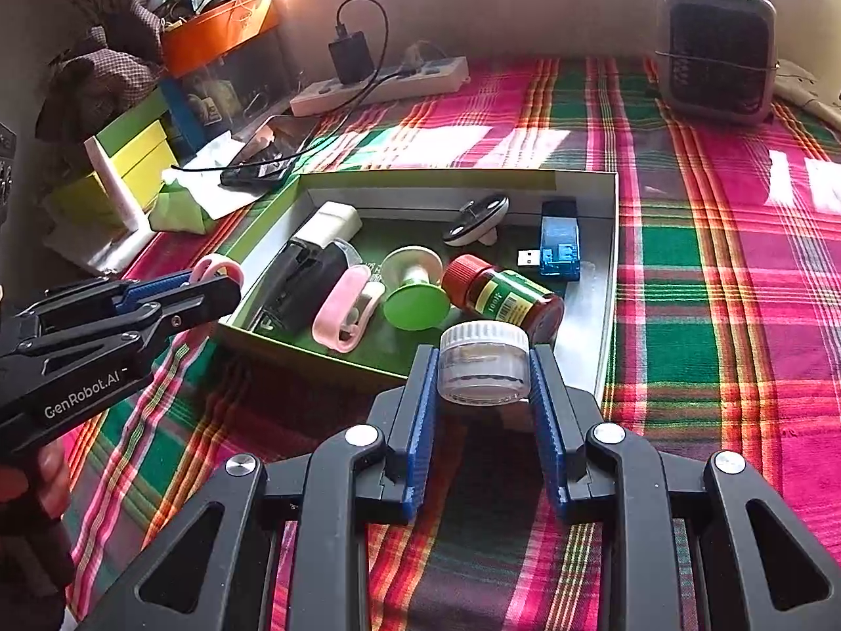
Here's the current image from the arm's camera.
Input: Would the small white-lidded jar turn out narrow enough for fingers spreading to 2 inches?
[A] Yes [B] No
Output: [A] Yes
Input: Destination is the shallow green-lined box located at (x=403, y=205). Moving the small white-lidded jar there: closer to the camera or farther from the camera?
[A] closer [B] farther
Output: [B] farther
Input: To get the small white-lidded jar to the shallow green-lined box located at (x=403, y=205), which way does it have to go in the frame: down or up?
[A] up [B] down
Output: [A] up
